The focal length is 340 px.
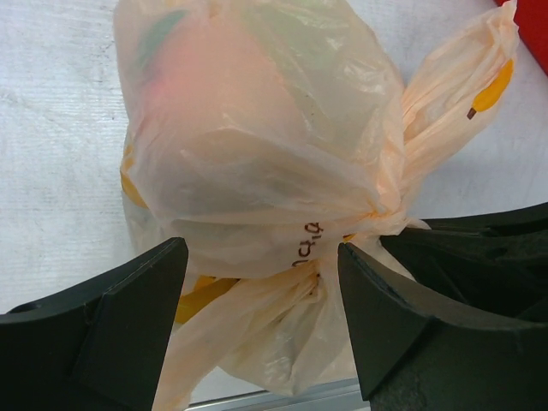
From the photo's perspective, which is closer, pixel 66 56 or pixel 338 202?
pixel 338 202

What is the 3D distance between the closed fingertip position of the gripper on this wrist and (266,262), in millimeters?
18

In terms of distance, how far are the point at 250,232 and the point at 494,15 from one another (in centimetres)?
18.6

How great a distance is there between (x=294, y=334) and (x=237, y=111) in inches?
5.12

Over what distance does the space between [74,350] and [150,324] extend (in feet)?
0.135

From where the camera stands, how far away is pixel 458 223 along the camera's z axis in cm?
18.5

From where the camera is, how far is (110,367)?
0.083 metres

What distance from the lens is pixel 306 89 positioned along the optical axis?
0.533 ft

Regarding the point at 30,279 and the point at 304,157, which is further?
the point at 30,279

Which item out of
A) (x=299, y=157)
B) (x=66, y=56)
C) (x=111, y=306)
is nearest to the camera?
(x=111, y=306)

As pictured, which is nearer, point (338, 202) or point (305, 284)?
point (338, 202)

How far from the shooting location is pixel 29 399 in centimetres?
6.0

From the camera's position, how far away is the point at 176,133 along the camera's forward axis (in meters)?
0.144

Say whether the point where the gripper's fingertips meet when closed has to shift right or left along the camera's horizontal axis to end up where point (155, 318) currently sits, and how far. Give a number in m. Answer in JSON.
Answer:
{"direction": "left", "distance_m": 0.035}

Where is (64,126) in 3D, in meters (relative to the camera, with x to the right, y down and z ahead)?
(-0.148, -0.059, 0.237)

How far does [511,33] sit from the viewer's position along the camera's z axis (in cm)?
19.0

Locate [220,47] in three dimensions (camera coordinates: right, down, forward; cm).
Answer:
(-2.5, -7.7, 15.9)

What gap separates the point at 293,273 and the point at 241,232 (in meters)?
0.042

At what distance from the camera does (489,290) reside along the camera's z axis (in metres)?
0.157

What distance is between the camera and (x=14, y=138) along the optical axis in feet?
0.754

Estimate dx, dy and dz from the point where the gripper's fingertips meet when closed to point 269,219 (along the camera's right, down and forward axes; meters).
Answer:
(0.004, -0.012, 0.005)

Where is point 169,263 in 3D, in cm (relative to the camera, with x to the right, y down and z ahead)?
(-3.9, 2.1, 12.8)

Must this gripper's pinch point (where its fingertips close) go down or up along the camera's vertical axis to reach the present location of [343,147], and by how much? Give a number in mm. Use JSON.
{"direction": "up", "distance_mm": 47}

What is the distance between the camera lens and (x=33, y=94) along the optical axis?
9.03 inches

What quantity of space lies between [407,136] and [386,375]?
149 mm

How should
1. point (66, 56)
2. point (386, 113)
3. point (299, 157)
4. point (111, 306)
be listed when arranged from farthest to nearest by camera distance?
point (66, 56), point (386, 113), point (299, 157), point (111, 306)

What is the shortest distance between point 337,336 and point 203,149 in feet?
0.423
